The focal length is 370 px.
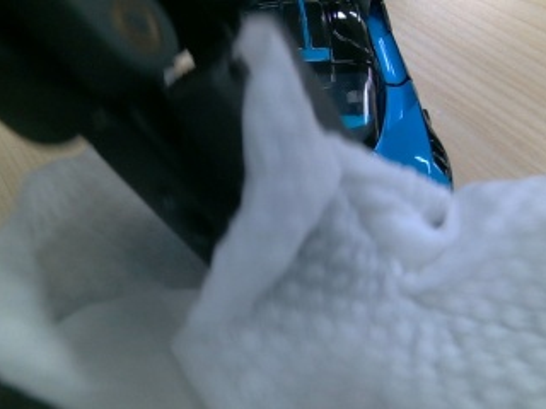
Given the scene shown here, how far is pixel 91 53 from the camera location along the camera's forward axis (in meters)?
0.033

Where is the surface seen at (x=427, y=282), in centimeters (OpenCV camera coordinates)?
(2.6, 1.3, 6.2)

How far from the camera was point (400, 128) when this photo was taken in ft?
0.308

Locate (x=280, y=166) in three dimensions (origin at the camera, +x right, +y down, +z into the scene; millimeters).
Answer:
(1, -4, 43)

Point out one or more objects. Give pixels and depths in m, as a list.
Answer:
- wipe [441,299]: 0.061 m

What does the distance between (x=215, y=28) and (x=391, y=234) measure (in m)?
0.041

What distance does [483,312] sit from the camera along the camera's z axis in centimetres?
6.0

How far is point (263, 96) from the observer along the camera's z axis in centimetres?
4.2

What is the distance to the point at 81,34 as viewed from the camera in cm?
3.2

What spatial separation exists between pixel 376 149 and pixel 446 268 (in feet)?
0.123

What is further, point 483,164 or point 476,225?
point 483,164

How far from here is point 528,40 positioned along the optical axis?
15.1 centimetres

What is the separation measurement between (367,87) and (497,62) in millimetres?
80

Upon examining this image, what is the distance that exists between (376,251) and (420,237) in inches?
0.41

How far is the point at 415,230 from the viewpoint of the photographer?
0.207ft

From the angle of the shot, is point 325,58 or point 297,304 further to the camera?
point 325,58

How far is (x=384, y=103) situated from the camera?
102mm

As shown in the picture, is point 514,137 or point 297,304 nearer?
point 297,304
